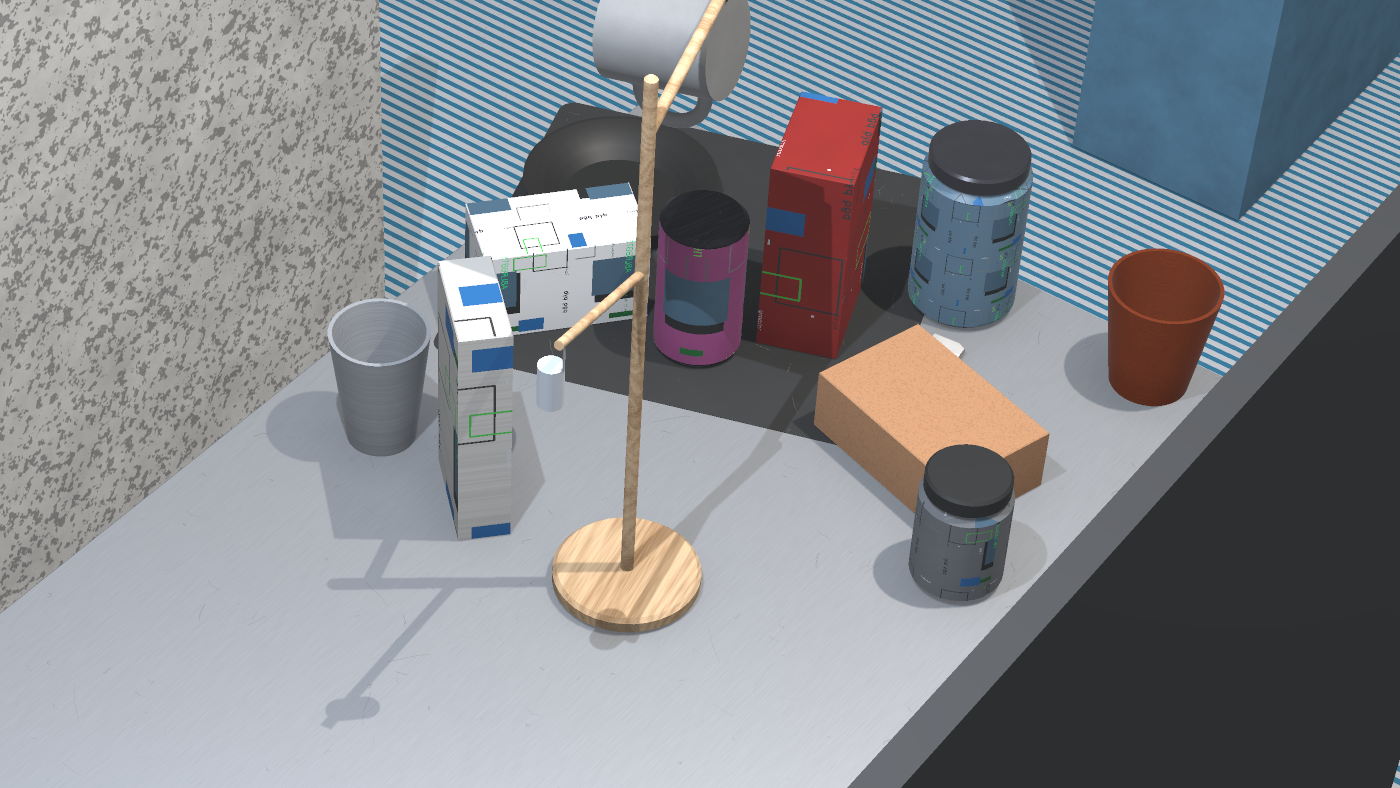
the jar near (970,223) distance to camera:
7.8 feet.
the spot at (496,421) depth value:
7.2 feet.
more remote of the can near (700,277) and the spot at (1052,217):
The spot at (1052,217).
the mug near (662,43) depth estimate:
6.7 feet.
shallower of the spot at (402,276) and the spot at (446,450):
The spot at (446,450).
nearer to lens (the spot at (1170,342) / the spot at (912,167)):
The spot at (1170,342).
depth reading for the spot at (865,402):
7.6 feet.
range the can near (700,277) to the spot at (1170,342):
1.1 feet.
